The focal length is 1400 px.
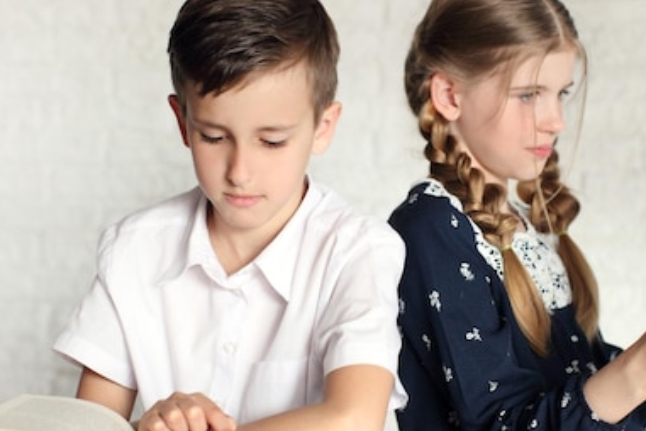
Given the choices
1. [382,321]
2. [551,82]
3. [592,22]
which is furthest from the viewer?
[592,22]

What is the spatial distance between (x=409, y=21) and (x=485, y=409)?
1.42 metres

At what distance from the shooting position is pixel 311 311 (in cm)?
165

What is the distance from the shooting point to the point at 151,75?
120 inches

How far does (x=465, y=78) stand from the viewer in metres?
1.86

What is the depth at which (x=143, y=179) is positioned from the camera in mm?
3026

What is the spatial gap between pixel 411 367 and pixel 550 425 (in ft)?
0.72

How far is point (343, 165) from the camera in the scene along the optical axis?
9.78ft

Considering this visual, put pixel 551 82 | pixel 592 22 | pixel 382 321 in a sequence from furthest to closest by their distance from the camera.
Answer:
pixel 592 22, pixel 551 82, pixel 382 321

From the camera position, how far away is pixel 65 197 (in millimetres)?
3073

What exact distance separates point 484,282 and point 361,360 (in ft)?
1.01

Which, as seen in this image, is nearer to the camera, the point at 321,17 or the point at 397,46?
the point at 321,17

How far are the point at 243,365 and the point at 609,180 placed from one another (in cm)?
155

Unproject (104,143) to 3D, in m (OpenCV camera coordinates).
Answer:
(-0.47, -0.16, 3.04)

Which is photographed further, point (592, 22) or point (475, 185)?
point (592, 22)

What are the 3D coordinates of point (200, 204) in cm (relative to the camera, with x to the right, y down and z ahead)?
(-15, -1, 173)

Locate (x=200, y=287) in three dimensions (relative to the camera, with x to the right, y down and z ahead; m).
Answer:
(-0.15, 0.09, 1.69)

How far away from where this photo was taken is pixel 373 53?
9.79 feet

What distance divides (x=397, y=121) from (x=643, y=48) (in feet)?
1.82

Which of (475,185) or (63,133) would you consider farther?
(63,133)

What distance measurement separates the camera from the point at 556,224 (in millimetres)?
2076

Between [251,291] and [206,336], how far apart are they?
0.08 metres

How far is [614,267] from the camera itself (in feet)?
9.97
